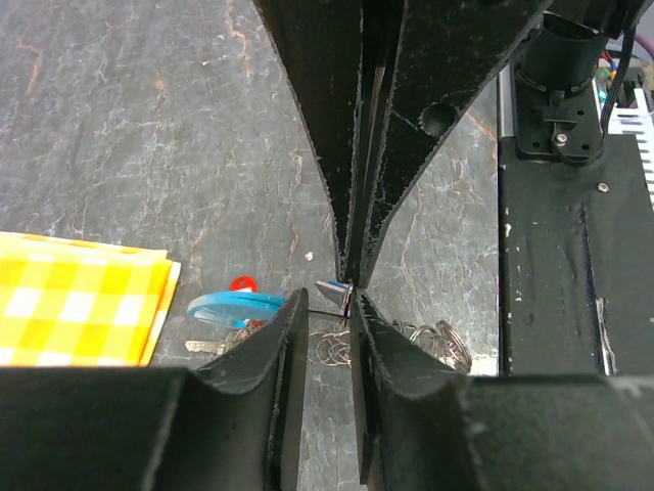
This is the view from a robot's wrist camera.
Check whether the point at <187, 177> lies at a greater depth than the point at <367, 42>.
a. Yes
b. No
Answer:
a
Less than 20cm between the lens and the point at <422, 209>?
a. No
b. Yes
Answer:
a
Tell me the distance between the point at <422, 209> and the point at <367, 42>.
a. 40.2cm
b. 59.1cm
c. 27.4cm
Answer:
c
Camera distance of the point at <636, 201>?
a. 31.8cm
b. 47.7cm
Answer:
a
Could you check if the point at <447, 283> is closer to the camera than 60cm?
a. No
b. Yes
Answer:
b
